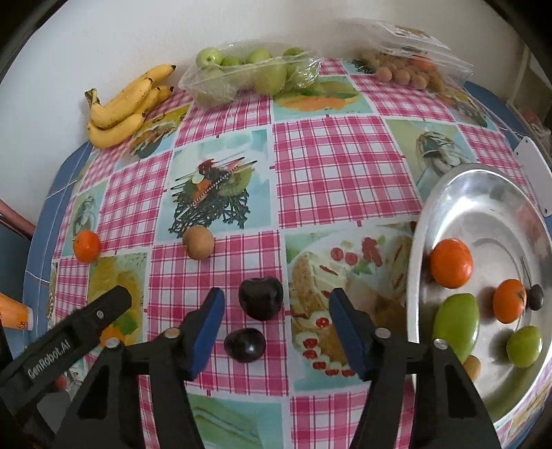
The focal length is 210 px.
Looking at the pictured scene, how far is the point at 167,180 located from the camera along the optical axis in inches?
8.00

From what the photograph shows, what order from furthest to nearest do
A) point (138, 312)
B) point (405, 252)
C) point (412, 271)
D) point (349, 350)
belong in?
point (138, 312)
point (405, 252)
point (412, 271)
point (349, 350)

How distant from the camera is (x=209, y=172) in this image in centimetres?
19.4

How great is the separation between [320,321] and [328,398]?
5.7 cm

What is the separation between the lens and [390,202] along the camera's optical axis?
0.15m

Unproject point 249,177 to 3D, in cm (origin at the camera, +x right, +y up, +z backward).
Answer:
(-2.2, 5.4, -18.3)

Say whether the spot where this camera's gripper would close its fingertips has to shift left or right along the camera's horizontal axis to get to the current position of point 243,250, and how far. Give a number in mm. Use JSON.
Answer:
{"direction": "left", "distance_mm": 25}

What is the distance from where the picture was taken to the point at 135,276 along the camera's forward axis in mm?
168

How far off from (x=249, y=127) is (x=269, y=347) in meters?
0.21

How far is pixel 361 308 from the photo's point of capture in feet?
0.42

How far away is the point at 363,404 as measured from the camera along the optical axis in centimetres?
10.1

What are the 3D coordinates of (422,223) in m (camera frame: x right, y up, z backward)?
(0.092, 0.009, -0.109)

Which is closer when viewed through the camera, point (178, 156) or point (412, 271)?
point (412, 271)

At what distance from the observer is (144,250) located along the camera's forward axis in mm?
176

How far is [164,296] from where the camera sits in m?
0.16

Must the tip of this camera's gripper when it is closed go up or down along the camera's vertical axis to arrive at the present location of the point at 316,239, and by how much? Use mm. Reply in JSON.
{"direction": "up", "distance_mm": 35}

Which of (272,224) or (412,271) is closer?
(412,271)

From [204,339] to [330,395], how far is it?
9.7 cm

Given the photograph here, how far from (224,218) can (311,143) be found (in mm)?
106

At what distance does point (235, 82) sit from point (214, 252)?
0.638 feet

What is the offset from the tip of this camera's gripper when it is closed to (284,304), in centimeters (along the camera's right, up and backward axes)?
(0.5, -0.9, -0.9)

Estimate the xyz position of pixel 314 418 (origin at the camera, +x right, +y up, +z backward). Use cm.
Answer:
(2.7, -12.3, -10.4)

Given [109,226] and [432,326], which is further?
[109,226]

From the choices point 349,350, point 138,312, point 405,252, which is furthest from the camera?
point 138,312

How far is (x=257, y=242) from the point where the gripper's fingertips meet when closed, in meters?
0.05

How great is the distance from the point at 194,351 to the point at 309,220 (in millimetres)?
120

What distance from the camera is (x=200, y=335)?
0.07 meters
